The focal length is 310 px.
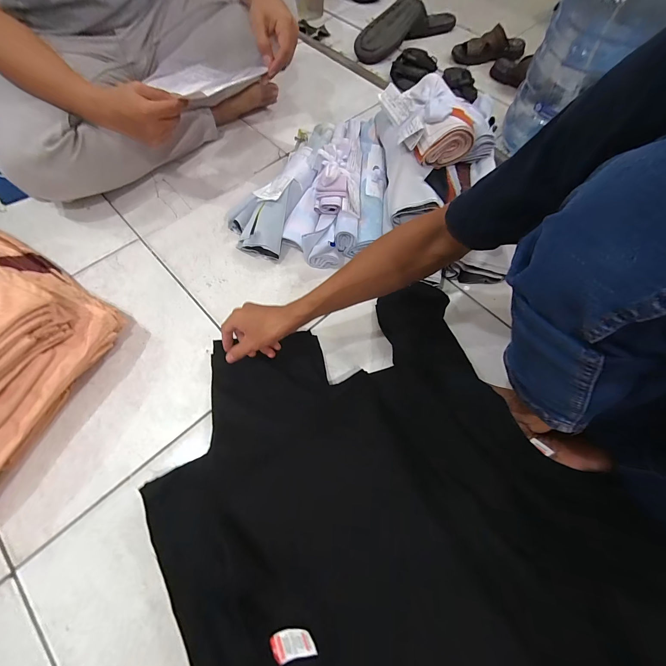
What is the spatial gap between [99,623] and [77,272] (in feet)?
1.883

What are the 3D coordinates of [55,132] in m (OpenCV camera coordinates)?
(-0.503, -0.364, 0.558)

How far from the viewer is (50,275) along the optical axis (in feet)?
1.813

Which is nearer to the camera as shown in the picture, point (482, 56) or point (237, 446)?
point (237, 446)

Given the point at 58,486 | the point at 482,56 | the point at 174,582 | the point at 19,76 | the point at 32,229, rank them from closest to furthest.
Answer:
the point at 174,582 → the point at 58,486 → the point at 19,76 → the point at 32,229 → the point at 482,56

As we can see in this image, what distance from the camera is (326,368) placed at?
53.9 cm

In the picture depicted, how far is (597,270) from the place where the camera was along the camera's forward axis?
17.3 cm

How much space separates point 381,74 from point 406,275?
43.69 inches

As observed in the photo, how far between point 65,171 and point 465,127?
2.475ft

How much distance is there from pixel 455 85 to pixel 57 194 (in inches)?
47.09

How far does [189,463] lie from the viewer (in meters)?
0.459

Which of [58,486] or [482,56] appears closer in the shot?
[58,486]

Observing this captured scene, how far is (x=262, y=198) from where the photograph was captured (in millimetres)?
616

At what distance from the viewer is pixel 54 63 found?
0.525m

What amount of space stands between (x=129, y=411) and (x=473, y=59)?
1.533 metres

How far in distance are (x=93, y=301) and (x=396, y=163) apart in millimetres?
597

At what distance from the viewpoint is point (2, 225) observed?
0.651 metres

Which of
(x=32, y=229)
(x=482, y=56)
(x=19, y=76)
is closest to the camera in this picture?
(x=19, y=76)

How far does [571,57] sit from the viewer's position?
2.322 feet

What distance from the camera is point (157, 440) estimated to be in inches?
18.93

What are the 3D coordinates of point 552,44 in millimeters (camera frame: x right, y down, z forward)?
(539, -711, 758)

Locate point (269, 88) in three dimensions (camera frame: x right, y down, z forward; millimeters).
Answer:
(-157, -607, 765)

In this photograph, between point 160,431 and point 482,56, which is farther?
point 482,56
